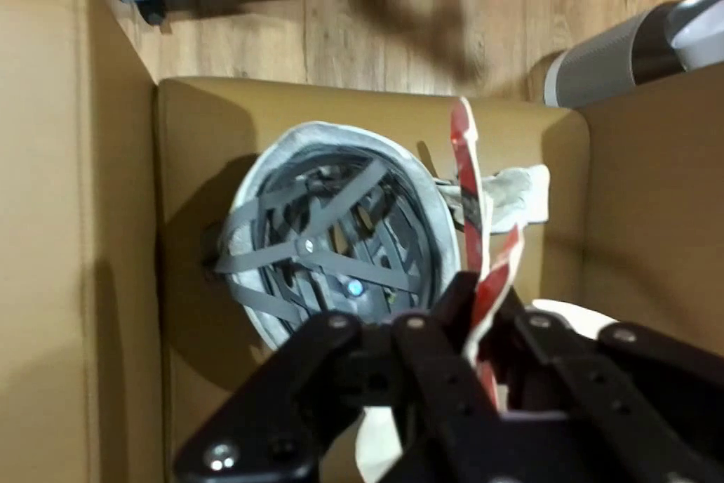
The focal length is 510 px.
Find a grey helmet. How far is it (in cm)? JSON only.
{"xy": [365, 250], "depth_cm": 55.7}
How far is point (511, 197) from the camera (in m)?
0.62
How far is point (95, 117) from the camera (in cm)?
32.9
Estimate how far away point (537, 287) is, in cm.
68.1
